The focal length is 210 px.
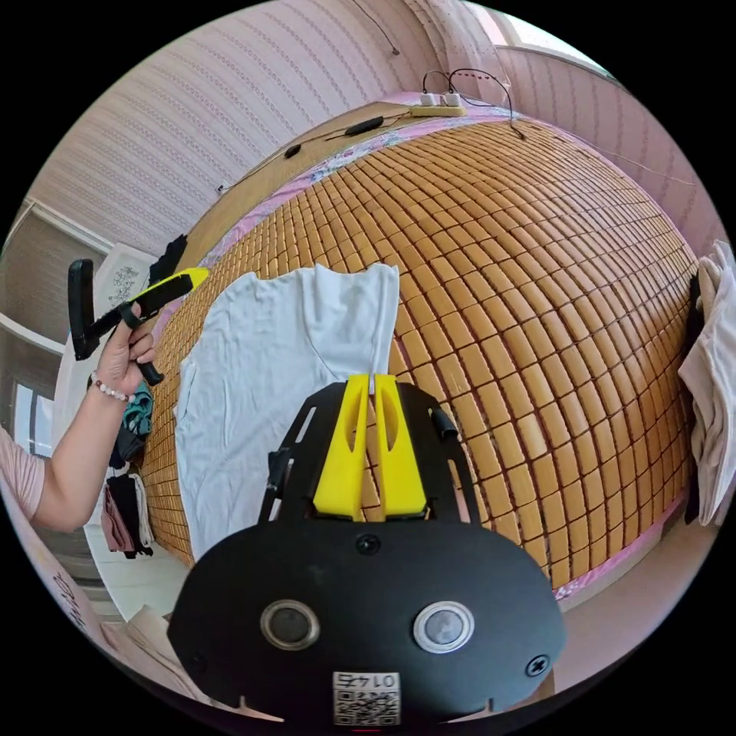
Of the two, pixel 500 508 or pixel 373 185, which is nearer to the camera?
pixel 500 508

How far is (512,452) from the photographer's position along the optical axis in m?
0.156

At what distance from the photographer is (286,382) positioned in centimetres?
26.9

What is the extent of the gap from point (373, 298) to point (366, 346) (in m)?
0.059

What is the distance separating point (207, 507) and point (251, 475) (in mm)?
176

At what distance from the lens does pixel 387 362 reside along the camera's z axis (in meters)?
0.220

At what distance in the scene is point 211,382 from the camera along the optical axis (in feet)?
1.155

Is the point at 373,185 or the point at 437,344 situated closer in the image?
the point at 437,344

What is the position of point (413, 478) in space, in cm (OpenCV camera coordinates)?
(1.5, 3.4, 6.4)

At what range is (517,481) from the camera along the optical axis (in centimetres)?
14.8

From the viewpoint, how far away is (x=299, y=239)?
345mm

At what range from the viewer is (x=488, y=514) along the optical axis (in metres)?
0.150

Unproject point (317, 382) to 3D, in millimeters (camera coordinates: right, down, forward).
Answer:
(-60, 10, 247)

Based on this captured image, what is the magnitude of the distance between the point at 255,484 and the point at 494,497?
0.928 ft

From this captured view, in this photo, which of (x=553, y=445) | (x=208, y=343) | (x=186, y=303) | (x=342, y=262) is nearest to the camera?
(x=553, y=445)

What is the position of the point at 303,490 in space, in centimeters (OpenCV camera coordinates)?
(-2.1, 3.7, 6.1)

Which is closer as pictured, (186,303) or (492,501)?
(492,501)

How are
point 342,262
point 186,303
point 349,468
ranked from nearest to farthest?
point 349,468, point 342,262, point 186,303

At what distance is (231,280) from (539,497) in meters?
0.644

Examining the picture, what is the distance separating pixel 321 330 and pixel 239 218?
687 millimetres

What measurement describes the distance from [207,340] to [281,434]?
1.057 feet

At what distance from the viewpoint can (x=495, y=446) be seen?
163 millimetres

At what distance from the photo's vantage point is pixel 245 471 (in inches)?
10.21
